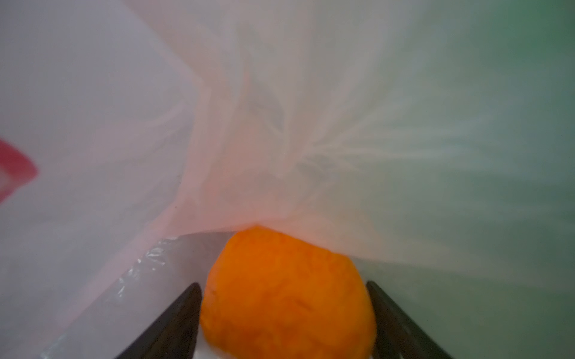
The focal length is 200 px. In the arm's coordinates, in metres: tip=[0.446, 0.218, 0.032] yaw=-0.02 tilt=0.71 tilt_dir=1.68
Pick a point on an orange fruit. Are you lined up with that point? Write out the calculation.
Orange fruit: pixel (318, 301)
Where the gripper would land if lowered straight down: (280, 292)
Error right in the image ≈ 0.016 m
Error up in the image ≈ 0.002 m
Image right, in the arm's axes = (cos(yaw), sin(yaw)) = (cos(-0.02), sin(-0.02)) = (1.000, -0.020)
Image up, in the arm's axes = (-sin(yaw), cos(yaw)) = (0.020, 1.000)
Move = error right * image right + error up * image up = 0.016 * (1.000, -0.020) + 0.002 * (0.020, 1.000) = (0.016, 0.002) m
Target = tip + move = (0.446, 0.218) + (0.016, 0.002) = (0.462, 0.220) m
Distance to move = sqrt(0.016^2 + 0.002^2) = 0.016 m
Lined up (within 0.02 m)? 0.016 < 0.02, so yes
